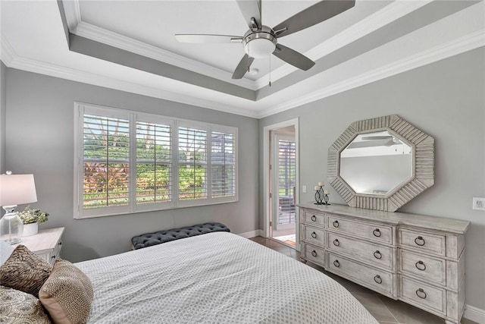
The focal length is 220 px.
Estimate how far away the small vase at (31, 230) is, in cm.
224.8
